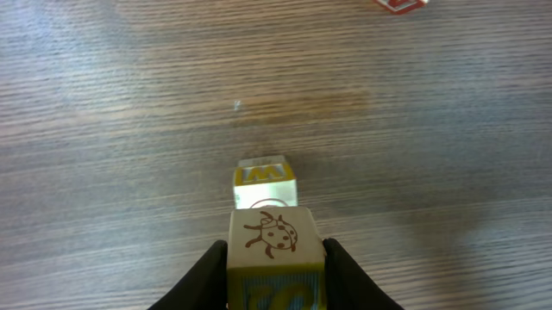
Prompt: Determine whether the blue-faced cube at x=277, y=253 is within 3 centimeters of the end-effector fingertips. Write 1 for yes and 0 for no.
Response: 1

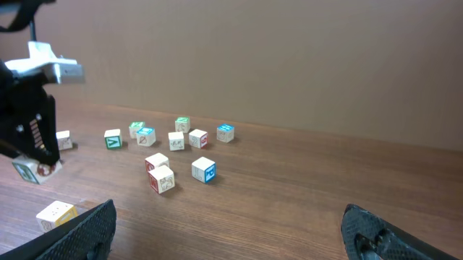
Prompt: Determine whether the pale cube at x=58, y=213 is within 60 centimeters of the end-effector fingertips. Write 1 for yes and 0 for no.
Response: 1

